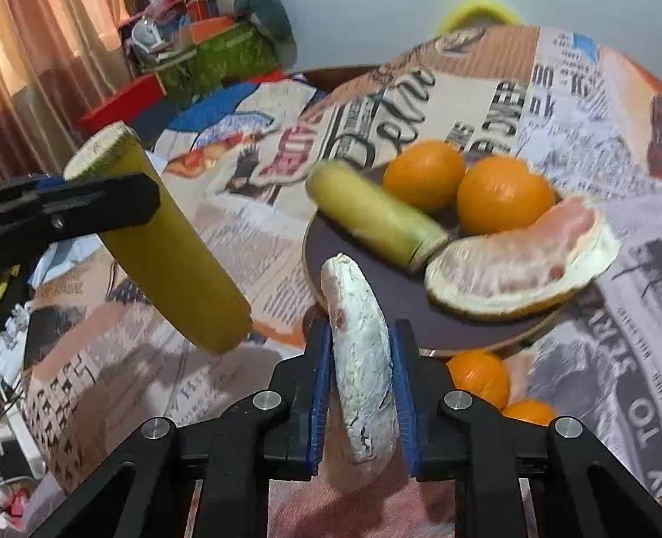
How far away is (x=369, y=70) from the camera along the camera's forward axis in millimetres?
848

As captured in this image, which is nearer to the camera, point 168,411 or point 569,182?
point 168,411

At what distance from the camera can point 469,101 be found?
401 mm

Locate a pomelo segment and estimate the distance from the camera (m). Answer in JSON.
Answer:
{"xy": [363, 371], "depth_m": 0.101}

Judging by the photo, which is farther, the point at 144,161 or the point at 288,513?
the point at 288,513

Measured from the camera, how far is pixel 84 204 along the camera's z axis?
97 millimetres

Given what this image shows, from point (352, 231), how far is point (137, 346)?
181mm

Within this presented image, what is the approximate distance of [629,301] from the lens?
173mm

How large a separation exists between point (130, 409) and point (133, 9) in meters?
2.148

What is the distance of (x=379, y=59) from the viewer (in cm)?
140.7

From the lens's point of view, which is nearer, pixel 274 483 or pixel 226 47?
pixel 274 483

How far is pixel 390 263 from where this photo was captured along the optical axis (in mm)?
247

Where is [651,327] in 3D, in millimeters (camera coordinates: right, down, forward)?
(193, 40, 155)

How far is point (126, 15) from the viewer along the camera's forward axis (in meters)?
1.376

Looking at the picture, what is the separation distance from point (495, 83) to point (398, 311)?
377mm

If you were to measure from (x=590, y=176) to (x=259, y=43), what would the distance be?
1661 millimetres

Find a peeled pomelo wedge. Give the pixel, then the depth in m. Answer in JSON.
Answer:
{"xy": [520, 261], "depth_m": 0.181}

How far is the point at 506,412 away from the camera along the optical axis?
13.9cm

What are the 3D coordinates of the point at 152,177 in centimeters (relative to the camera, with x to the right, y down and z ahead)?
(-6.8, -3.3, 12.3)
